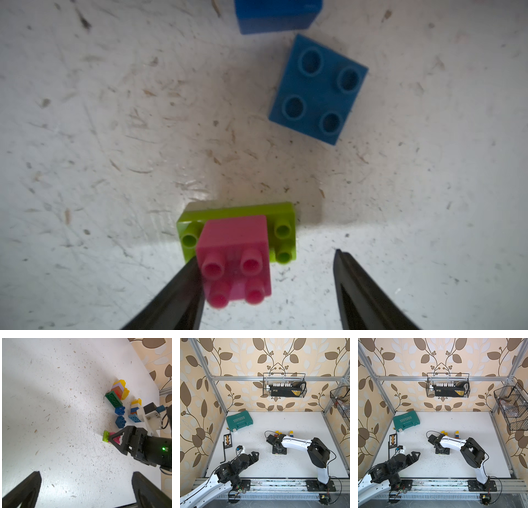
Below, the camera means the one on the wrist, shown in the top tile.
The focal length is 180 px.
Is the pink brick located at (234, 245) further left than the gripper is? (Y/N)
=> Y
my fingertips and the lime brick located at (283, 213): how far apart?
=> 26 mm
